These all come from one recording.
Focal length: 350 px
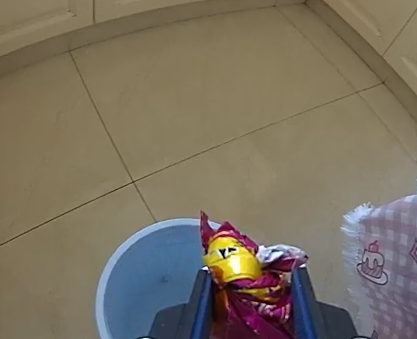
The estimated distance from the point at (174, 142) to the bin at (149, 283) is 395 mm.
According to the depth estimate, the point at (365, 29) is 1115 mm from the camera.
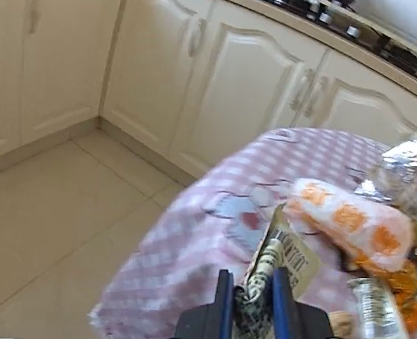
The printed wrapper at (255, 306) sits 114 mm from the camera.
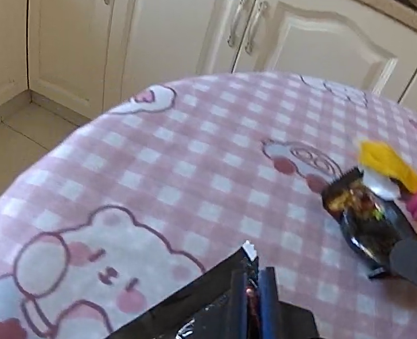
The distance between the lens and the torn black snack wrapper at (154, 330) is 123 mm.
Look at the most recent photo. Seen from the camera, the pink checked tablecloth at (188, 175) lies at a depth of 209 mm.
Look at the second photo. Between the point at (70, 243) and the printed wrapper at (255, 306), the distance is 1061 mm.
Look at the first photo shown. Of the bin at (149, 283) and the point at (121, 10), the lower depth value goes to the bin at (149, 283).
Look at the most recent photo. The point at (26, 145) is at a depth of 1157 mm.
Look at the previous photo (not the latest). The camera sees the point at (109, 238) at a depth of 1119 mm.
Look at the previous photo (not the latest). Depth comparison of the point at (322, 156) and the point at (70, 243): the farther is the point at (70, 243).
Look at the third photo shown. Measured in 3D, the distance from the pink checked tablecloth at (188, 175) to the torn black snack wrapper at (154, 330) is 104 mm.
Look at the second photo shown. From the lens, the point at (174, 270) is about 322 mm away.
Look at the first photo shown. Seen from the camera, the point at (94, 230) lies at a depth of 710 mm.
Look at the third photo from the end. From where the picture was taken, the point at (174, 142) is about 851 mm away.
